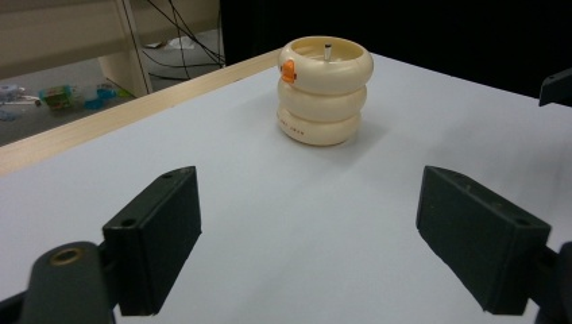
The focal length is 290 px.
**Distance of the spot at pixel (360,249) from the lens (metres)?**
I'd estimate 0.236 metres.

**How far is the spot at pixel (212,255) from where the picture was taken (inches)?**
Close to 8.8 inches.

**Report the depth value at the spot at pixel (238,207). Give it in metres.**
The spot at pixel (238,207) sits about 0.264 metres away.

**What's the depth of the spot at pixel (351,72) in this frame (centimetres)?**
Looks like 28.4 centimetres.

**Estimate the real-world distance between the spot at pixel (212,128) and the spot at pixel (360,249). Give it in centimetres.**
Around 22.4 centimetres.

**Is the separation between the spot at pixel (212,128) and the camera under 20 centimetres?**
No.

